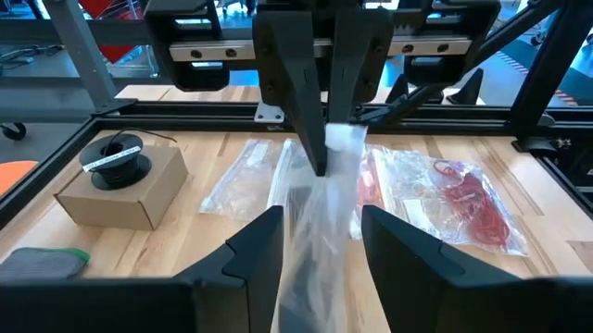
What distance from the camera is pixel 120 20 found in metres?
1.548

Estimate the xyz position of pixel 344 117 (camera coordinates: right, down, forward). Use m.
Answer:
(0.020, -0.023, 0.133)

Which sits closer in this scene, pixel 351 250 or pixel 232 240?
pixel 232 240

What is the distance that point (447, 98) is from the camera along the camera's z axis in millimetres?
593

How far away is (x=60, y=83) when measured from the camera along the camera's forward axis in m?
1.706

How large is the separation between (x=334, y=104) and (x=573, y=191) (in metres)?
0.450

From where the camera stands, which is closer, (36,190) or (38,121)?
(36,190)

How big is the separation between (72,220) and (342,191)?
395mm

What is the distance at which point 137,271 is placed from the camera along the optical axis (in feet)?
1.045

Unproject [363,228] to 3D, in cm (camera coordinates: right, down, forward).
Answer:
(2.3, 2.1, 10.5)

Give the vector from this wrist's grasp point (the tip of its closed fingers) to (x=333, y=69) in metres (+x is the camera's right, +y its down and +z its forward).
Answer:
(0.006, -0.066, 0.032)

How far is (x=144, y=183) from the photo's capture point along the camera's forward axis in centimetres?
35.2

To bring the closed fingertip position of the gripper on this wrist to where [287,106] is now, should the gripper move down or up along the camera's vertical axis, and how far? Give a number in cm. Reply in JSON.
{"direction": "up", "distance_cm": 5.3}

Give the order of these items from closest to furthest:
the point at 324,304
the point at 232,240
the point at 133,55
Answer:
the point at 232,240 → the point at 324,304 → the point at 133,55

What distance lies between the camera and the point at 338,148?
0.410 ft

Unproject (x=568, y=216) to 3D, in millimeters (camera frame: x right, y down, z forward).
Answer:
(337, 60, 370)

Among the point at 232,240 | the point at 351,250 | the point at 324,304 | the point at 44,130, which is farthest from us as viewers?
the point at 44,130

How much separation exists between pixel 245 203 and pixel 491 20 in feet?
1.033

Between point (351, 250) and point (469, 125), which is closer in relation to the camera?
point (351, 250)

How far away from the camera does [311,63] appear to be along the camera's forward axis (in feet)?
0.468

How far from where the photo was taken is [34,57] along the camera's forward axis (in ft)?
9.955

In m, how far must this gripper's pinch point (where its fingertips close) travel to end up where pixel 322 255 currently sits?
0.021

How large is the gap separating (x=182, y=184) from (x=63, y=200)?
0.439ft

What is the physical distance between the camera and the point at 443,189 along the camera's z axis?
0.396m

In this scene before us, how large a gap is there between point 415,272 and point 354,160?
0.062 m

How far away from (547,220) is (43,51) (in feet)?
14.296

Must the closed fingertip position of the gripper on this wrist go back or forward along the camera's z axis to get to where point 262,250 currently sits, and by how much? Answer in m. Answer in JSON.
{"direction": "back", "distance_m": 0.040}
